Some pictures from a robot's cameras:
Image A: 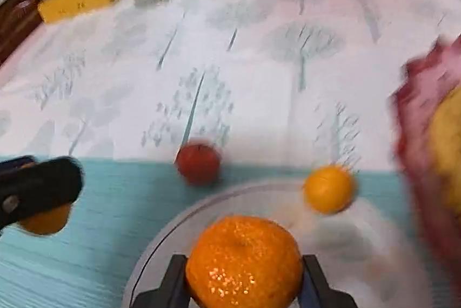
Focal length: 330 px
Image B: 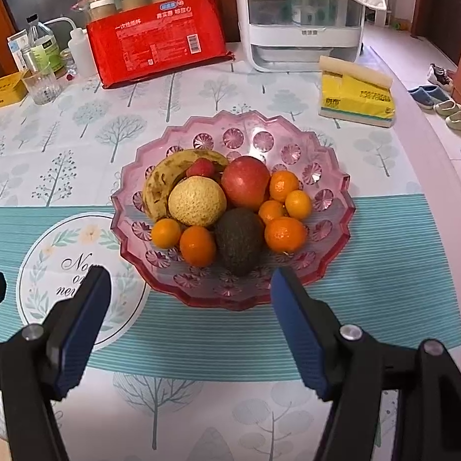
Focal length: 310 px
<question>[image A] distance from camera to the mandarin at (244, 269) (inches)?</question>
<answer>3.9 inches</answer>
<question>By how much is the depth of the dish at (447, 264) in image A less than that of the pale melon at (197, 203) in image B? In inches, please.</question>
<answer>8.1 inches</answer>
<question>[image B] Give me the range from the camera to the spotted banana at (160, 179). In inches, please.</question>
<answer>14.5 inches</answer>
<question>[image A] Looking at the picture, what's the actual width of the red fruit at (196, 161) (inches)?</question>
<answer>1.4 inches</answer>
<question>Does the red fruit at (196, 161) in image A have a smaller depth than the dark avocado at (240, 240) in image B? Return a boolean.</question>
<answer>True</answer>
